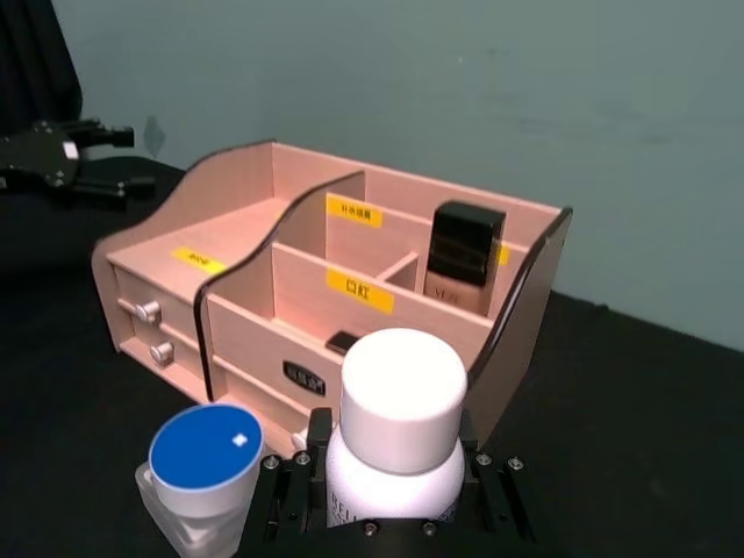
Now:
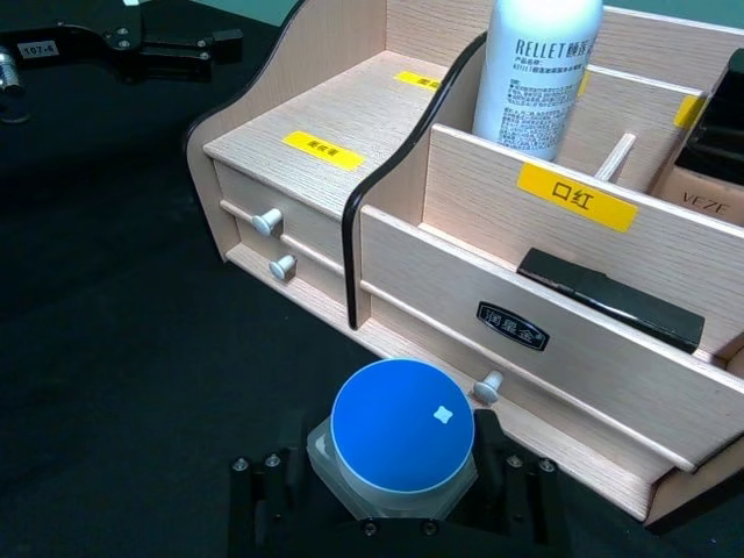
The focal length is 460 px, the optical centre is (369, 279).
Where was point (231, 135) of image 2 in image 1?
[132, 249]
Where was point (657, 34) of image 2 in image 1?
[436, 191]
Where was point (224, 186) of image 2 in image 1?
[122, 288]
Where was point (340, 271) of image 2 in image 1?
[197, 349]
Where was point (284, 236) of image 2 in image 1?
[162, 325]
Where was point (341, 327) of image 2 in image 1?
[202, 400]
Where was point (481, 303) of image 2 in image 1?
[284, 362]
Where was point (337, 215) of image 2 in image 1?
[191, 301]
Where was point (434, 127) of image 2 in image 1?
[273, 245]
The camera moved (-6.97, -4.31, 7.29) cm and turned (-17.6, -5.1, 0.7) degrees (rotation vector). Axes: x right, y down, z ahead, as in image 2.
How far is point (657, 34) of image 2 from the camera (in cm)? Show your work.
In image 1: (436, 191)
Lens distortion: small
Corrected for the turn = (436, 191) rotated by (17.6, 5.1, -0.7) degrees = (487, 25)
Parallax in x = 487 - 657 = -170 px
Pixels from centre = 487 - 369 = 118 px
Depth = (focal length × move right - pixels from centre × move ahead) / parallax = (460 × (-6.97) - 118 × 7.29) / (-170) = (-3206.2 - 860.22) / (-170) = -4066.42 / (-170) = 23.9 cm
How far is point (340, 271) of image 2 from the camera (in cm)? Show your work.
In image 1: (197, 349)
Lens distortion: small
Corrected for the turn = (197, 349) rotated by (17.6, 5.1, -0.7) degrees = (242, 208)
Parallax in x = 242 - 340 = -98 px
Pixels from centre = 242 - 369 = -127 px
Depth = (focal length × move right - pixels from centre × move ahead) / parallax = (460 × (-6.97) - (-127) × 7.29) / (-98) = (-3206.2 - (-925.83)) / (-98) = -2280.37 / (-98) = 23.3 cm
